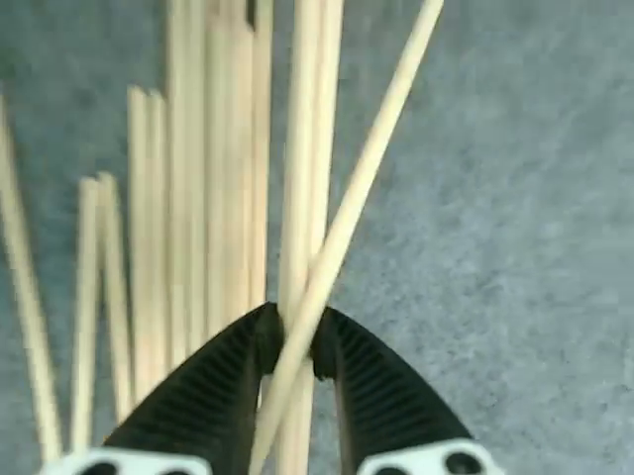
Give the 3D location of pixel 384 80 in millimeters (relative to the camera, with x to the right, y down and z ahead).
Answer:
(20, -57, 162)

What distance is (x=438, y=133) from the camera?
0.17 m

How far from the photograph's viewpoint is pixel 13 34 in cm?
14.9

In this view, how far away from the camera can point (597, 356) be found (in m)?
0.18

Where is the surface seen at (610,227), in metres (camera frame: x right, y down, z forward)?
(0.111, -0.004, 0.177)

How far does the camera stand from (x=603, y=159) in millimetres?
173

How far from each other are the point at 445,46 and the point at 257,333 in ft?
0.40

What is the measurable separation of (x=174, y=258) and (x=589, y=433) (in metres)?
0.18

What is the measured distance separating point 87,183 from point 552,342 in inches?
7.30

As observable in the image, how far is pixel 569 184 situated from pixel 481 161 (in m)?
0.04

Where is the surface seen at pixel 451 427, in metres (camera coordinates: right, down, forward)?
(0.023, 0.036, 0.084)

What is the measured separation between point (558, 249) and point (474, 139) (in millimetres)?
56

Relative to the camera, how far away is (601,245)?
0.583 ft

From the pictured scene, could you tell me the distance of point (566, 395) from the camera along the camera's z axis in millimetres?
183

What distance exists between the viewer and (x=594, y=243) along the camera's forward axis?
0.18 meters

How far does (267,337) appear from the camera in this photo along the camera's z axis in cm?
11.7

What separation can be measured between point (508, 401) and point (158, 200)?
0.15 meters

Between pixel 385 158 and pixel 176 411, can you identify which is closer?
pixel 176 411

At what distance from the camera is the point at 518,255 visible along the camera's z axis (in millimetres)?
175

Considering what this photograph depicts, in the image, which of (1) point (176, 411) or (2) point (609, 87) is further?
(2) point (609, 87)

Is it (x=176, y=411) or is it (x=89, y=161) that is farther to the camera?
(x=89, y=161)
